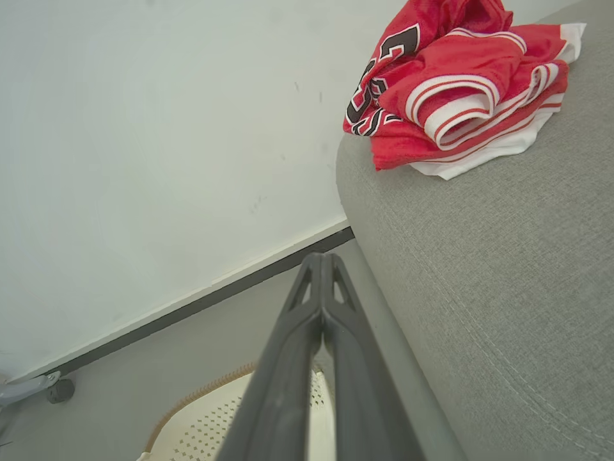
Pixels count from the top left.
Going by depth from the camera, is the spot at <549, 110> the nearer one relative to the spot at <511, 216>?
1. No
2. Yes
1
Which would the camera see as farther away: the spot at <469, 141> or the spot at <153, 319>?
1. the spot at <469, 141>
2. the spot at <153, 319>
2
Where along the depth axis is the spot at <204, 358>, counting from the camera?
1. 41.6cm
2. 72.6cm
2
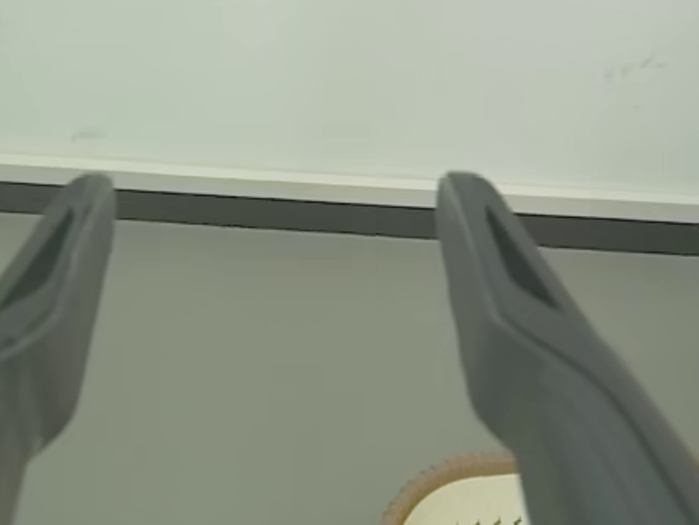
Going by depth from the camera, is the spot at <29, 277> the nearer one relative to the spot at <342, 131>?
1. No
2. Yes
2
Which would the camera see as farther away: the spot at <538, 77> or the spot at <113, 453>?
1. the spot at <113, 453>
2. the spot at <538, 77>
2
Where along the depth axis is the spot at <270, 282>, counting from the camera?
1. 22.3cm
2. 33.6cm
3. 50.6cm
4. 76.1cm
4
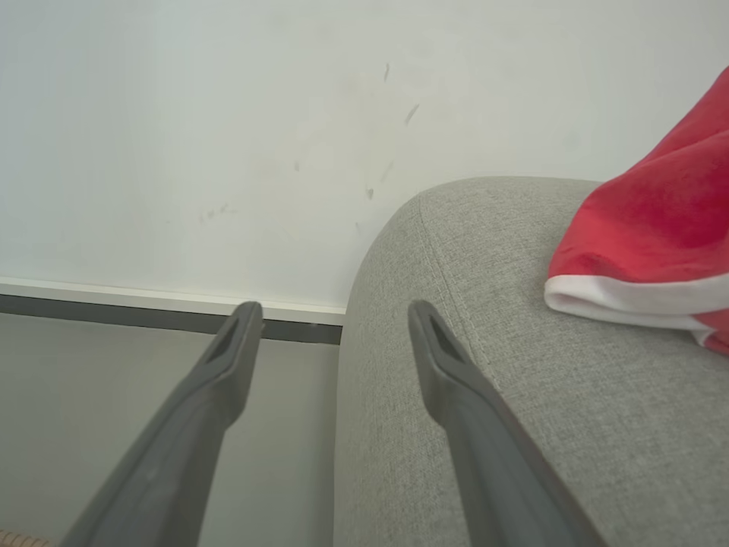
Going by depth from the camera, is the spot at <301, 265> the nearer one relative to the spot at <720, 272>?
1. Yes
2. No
2
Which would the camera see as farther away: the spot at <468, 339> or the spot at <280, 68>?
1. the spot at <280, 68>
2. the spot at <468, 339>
1
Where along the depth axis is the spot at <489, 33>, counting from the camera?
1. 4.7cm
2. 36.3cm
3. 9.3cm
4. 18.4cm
2
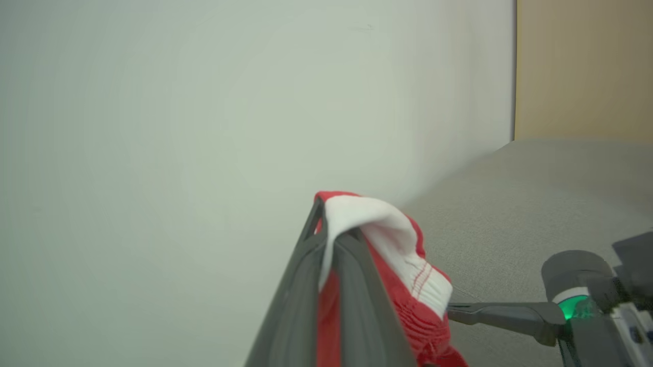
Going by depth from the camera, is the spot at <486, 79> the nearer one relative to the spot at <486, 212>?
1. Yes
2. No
2
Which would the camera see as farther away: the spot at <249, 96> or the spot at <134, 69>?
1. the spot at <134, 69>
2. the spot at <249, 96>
2
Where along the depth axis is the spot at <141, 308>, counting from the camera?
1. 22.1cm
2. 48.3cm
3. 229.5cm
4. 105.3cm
2
